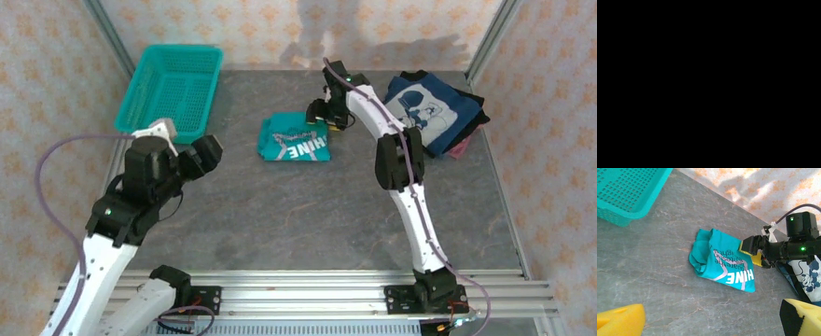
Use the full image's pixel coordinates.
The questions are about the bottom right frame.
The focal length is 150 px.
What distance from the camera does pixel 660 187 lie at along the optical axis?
0.34 metres

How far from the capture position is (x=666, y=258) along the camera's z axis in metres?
0.40

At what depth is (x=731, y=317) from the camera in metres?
0.43

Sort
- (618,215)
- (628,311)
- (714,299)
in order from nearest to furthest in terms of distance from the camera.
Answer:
(628,311) → (618,215) → (714,299)

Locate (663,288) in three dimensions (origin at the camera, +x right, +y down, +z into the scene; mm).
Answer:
(-107, 87, 364)

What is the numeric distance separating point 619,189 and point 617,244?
0.552ft

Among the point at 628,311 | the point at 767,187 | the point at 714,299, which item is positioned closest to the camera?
the point at 628,311

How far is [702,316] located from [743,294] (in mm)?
161

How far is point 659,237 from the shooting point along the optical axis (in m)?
0.41

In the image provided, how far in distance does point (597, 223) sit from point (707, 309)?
33.4cm

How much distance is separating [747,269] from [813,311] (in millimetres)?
406

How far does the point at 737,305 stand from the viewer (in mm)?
456

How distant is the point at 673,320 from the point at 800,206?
542mm

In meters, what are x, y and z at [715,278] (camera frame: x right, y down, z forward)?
(0.018, 0.068, 0.398)

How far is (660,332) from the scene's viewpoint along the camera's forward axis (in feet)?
1.06

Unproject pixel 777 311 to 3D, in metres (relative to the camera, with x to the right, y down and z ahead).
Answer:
(0.238, 0.209, 0.533)

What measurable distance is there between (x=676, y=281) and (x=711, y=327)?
0.15 metres

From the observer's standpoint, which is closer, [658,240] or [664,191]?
[658,240]

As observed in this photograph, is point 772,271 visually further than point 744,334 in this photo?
Yes

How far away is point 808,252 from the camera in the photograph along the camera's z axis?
36.2cm

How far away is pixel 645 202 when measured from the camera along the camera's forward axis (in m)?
0.32

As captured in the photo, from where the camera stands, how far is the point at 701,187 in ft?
1.94

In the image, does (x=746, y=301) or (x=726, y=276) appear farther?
(x=746, y=301)
